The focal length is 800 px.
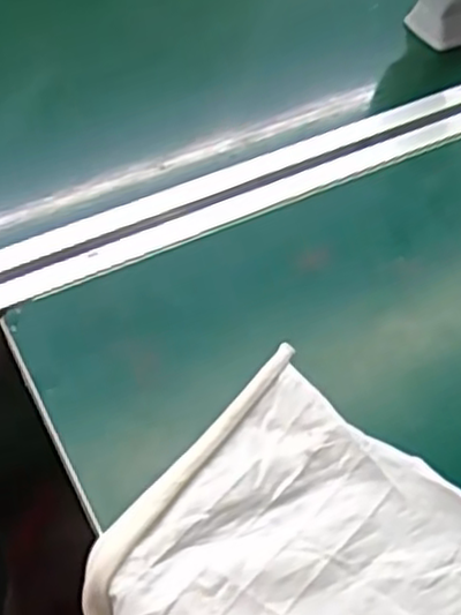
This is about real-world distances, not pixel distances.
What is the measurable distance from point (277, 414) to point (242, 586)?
0.277 feet

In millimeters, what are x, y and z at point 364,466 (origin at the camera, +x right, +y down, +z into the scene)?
(63, 75, 379)

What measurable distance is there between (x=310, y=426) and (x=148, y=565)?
3.97 inches

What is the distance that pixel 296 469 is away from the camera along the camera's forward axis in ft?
1.236

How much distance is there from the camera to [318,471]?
0.380 meters

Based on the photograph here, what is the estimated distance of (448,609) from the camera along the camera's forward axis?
0.349 metres

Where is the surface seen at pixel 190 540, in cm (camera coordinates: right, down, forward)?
(-1.8, 10.3, 35.7)

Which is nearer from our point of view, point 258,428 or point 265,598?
point 265,598

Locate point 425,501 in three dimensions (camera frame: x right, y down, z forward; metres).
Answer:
(0.090, 0.089, 0.373)

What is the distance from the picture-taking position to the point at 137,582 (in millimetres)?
346

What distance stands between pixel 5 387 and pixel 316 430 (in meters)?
0.520

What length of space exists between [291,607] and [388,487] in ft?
0.234

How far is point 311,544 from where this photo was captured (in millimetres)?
359

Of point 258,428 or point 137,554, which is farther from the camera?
point 258,428

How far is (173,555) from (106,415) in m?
0.487

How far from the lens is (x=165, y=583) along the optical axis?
1.136 ft

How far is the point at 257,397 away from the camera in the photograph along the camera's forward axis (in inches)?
15.60

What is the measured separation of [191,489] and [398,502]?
9.5cm

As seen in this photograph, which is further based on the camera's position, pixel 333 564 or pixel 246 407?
pixel 246 407

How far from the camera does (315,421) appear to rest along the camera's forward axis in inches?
15.43

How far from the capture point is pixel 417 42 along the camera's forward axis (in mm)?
591
